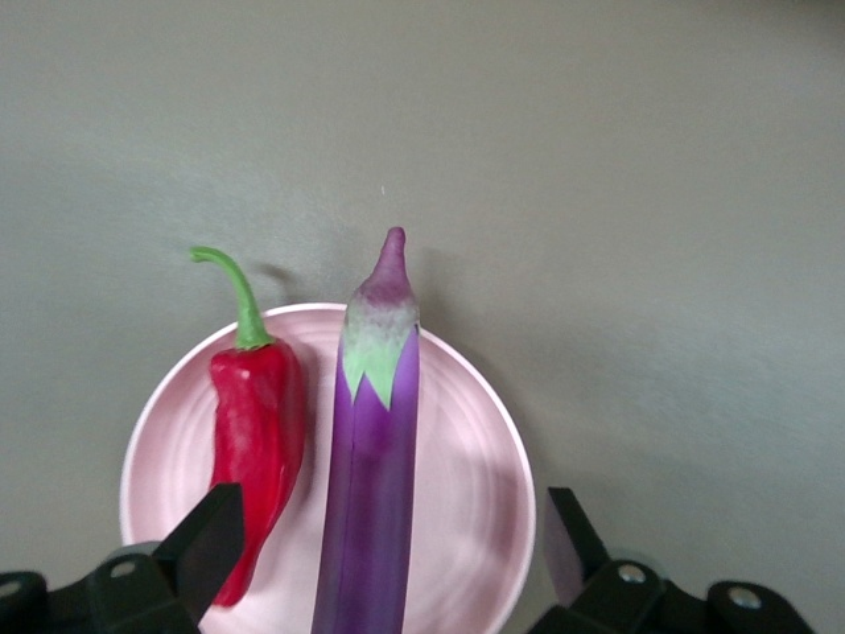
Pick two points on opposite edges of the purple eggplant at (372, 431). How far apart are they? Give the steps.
Physical size ≈ 3.5 cm
Edge pixels: (333, 428), (416, 436)
Apparent size = sqrt((416 - 333)^2 + (436 - 428)^2) = 83 px
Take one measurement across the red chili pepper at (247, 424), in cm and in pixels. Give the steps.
Physical size ≈ 4.1 cm
Edge pixels: (216, 426), (305, 421)
Apparent size = sqrt((305 - 216)^2 + (426 - 421)^2) = 89 px
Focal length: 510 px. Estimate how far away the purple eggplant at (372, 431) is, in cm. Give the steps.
Depth = focal length * physical size / apparent size = 510 * 3.5 / 83 = 21.5 cm
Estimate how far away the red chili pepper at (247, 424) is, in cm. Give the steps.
Depth = focal length * physical size / apparent size = 510 * 4.1 / 89 = 23.5 cm
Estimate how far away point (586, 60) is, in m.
0.255
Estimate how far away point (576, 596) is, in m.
0.105
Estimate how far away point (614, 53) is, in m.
0.255
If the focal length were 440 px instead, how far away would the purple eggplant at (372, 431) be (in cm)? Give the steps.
Depth = focal length * physical size / apparent size = 440 * 3.5 / 83 = 18.6 cm
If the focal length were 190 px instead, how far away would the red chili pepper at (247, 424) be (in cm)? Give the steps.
Depth = focal length * physical size / apparent size = 190 * 4.1 / 89 = 8.8 cm
